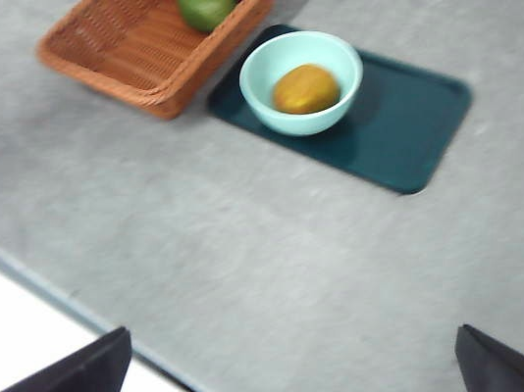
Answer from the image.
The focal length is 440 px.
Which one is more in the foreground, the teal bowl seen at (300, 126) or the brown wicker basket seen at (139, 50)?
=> That would be the teal bowl.
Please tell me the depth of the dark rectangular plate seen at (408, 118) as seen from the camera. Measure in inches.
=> The dark rectangular plate seen at (408, 118) sits about 18.8 in away.
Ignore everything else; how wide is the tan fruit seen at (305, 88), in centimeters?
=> roughly 6.9 cm
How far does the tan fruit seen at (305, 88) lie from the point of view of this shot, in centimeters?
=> Around 45.3 cm.
